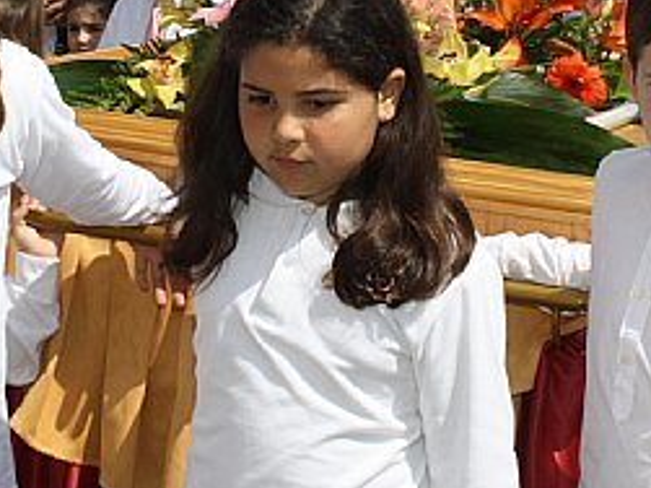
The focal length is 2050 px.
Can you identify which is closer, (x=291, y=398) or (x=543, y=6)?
(x=291, y=398)

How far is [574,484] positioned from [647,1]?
3.15 feet

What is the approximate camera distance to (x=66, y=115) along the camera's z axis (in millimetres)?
3348

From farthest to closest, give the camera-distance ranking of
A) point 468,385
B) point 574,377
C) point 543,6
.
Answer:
point 543,6, point 574,377, point 468,385

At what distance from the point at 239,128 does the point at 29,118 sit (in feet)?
1.59

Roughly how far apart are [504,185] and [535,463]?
0.48m

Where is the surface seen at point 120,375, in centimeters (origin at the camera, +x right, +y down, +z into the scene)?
(-36, 23, 367)

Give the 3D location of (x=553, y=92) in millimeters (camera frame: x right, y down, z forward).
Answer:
(428, -284, 3826)

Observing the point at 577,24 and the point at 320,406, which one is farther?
the point at 577,24

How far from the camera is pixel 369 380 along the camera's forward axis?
2839 millimetres

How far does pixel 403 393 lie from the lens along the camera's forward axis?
2.86m

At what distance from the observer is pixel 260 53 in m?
2.83

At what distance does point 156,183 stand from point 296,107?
75 cm

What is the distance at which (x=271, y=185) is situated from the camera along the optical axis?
116 inches

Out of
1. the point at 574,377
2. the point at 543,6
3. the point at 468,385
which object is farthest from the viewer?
the point at 543,6

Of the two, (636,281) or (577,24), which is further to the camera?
(577,24)

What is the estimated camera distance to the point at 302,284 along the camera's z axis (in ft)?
9.38

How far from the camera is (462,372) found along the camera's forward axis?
282 centimetres

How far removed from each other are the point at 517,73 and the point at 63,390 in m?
1.04

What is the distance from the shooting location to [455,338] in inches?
111

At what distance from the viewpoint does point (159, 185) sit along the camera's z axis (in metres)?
3.54

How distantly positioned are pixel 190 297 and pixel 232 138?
15.8 inches

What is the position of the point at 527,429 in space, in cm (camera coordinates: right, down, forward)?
(35, 32, 354)
